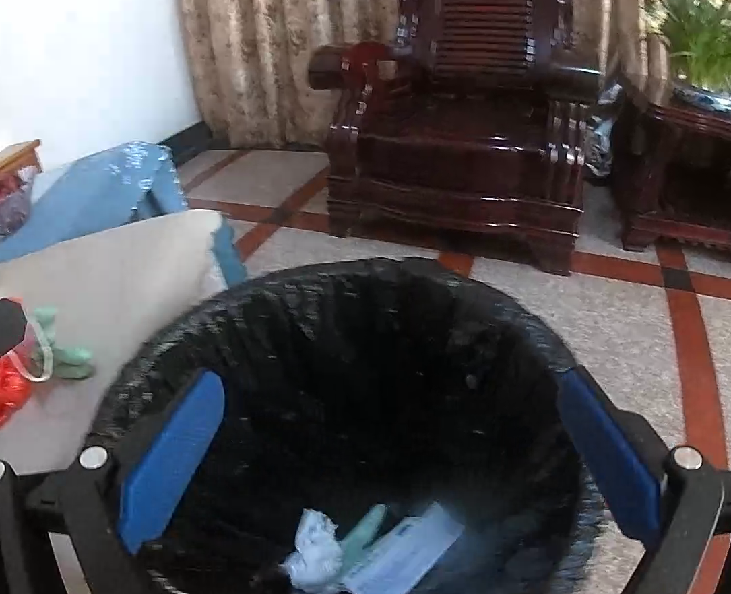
**Question:** Locate the crumpled white tissue and estimate the distance from the camera (millimetres).
**Answer:** [316, 549], 373mm

**Question:** need distance the surface at [643, 244] to the surface at [323, 444]
**Answer:** 1209mm

**Question:** Give me the depth of the surface at [563, 246].
**Answer:** 1045mm

**Question:** For this image, is the dark wooden armchair at [457, 108] less than 1900mm away from the camera?
**Answer:** yes

**Question:** Measured from the camera, is the flat white-and-blue carton farther than the surface at [673, 518]?
**Answer:** yes

